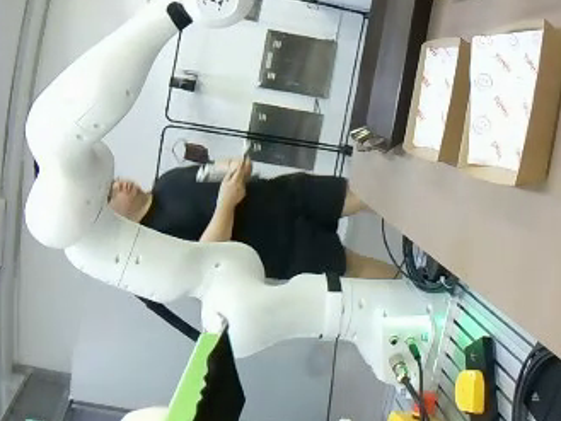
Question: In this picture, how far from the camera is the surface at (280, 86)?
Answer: Maybe 435.1 cm.

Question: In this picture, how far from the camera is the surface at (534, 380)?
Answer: Maybe 66.5 cm.

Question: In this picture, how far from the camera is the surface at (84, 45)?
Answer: Maybe 413.1 cm.

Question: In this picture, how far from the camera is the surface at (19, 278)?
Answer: Maybe 427.4 cm.

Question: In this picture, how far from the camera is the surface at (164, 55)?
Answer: Maybe 423.9 cm.

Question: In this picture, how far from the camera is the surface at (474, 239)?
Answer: Maybe 59.9 cm.

